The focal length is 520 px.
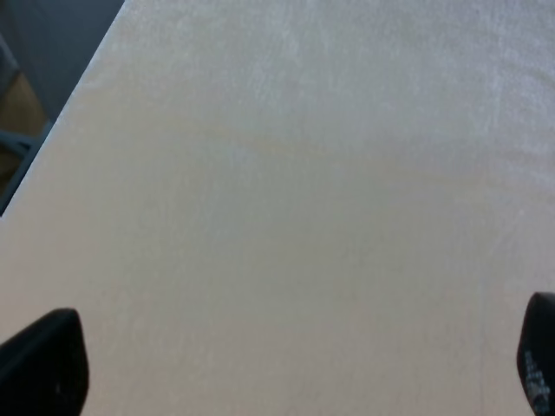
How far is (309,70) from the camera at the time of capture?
0.441 metres

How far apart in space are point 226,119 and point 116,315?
0.169 metres

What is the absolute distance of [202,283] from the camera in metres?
0.314

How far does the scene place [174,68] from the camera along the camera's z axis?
42.7cm

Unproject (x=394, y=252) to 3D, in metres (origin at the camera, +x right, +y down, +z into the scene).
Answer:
(0.072, 0.027, 0.336)

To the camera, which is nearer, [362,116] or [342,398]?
[342,398]

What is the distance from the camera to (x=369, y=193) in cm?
36.5

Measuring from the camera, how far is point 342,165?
1.246 ft

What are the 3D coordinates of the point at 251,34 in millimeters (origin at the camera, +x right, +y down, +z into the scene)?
(-26, -154, 459)

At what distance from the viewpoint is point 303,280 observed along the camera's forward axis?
322 millimetres

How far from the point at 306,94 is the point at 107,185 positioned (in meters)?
0.171

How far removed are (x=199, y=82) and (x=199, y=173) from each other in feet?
0.309

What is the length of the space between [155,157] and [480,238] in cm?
22.7

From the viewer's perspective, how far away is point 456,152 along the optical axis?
39.0 centimetres

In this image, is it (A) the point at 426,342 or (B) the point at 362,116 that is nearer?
(A) the point at 426,342

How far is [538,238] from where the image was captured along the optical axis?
0.344 meters

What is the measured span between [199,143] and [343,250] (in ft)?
0.433

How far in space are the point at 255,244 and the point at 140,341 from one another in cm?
8.9

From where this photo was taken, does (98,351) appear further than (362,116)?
No

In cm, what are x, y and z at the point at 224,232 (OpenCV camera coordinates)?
(-3.7, 1.4, 33.7)

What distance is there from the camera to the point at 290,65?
0.443 m
